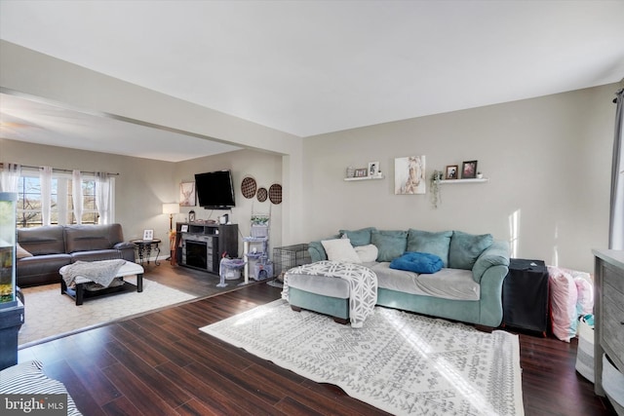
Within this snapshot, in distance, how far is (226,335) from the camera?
280 cm

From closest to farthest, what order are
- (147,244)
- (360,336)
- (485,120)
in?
(360,336)
(485,120)
(147,244)

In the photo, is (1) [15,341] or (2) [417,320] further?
(2) [417,320]

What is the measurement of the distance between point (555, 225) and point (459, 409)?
2634mm

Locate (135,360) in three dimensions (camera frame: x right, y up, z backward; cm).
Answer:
(-152, -131, -236)

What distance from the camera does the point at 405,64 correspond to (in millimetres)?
2576

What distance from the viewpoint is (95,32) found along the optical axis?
6.84 feet

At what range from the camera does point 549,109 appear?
3.25m

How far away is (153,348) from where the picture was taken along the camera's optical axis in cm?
257

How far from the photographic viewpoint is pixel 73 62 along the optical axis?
2518 mm

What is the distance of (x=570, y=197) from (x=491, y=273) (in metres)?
1.41

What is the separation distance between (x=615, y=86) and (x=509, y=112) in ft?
3.02

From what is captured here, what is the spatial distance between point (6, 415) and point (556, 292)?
13.7 feet

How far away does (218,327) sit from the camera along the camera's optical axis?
9.78 ft

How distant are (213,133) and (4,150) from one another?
15.0ft

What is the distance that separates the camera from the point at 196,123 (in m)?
3.50

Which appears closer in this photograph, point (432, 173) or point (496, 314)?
point (496, 314)

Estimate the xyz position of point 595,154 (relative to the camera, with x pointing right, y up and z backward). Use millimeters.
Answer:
(3101, 587, -3018)

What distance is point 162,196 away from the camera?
7.38 meters

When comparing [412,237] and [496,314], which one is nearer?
[496,314]

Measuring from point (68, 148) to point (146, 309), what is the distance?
450cm

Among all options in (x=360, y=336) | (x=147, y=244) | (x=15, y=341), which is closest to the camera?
(x=15, y=341)

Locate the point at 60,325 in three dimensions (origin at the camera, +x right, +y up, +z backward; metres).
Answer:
(-2.86, -1.34, -3.14)
